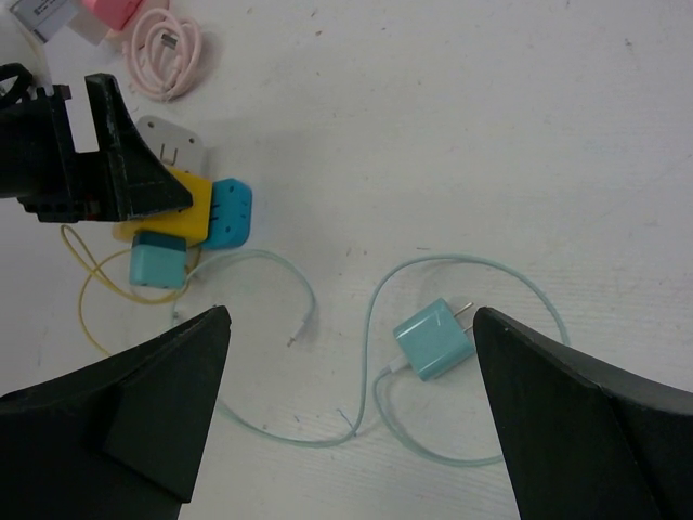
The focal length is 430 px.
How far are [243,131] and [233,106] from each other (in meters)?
0.04

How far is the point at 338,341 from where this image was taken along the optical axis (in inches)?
13.39

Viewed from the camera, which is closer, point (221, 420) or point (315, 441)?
point (315, 441)

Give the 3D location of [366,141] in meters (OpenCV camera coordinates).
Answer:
(0.010, -0.109, 0.371)

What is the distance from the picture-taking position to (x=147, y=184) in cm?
32.3

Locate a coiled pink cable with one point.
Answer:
[162,38]

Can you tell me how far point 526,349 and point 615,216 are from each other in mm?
226

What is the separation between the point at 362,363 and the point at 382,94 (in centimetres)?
23.2

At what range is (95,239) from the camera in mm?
492

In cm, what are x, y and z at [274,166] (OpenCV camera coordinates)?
(-7.7, -9.6, 40.6)

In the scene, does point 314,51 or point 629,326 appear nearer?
point 629,326

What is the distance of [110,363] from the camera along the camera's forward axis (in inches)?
3.71

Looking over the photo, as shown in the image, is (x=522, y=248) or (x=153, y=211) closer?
(x=522, y=248)

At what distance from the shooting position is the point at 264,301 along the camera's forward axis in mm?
377

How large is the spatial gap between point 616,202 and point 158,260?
13.92 inches

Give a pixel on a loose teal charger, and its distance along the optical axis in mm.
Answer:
[432, 338], 285 mm

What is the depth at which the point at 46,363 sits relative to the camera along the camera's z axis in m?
0.48

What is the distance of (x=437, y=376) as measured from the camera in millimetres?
303

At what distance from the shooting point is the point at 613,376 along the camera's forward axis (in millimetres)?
85
